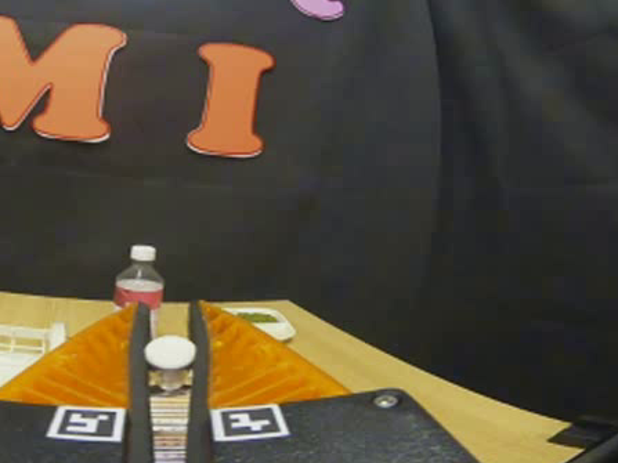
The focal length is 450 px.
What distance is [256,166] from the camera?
853mm

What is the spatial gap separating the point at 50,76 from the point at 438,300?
0.98 m

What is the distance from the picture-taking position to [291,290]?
92.4 centimetres

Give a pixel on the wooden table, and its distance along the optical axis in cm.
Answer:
[476,430], 42.4 cm

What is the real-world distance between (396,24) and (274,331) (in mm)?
799

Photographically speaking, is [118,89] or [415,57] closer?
[118,89]

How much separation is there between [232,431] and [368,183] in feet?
2.99

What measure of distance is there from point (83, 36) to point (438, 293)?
3.195 feet

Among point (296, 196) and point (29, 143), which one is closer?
point (29, 143)

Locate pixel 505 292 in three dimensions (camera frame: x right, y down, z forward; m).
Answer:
(0.423, 0.160, 0.890)

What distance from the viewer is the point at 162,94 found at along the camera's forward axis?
2.474 feet

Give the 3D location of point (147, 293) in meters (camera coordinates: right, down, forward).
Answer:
(-0.186, 0.089, 0.513)

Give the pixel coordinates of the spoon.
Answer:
[170, 357]

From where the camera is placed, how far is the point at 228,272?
0.86 m

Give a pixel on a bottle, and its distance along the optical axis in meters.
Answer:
[140, 278], 0.514 meters

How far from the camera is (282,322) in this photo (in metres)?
0.74

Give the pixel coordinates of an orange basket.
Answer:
(89,375)

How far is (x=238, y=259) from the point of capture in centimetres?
86.4

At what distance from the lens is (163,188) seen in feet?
2.56

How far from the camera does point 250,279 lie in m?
0.88

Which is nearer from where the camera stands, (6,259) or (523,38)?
(6,259)
